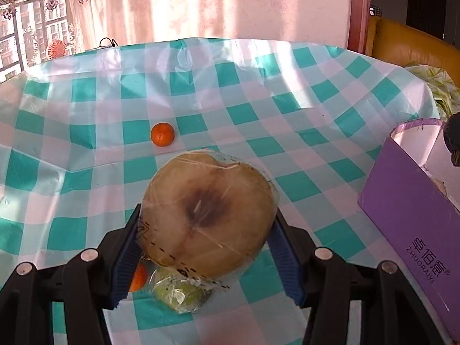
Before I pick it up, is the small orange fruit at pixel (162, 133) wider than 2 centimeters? yes
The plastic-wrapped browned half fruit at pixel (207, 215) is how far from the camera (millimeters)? 97 millimeters
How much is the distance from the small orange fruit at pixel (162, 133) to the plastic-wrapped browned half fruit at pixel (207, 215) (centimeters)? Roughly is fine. 33 centimeters
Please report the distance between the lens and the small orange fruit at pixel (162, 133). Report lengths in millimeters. 415 millimeters
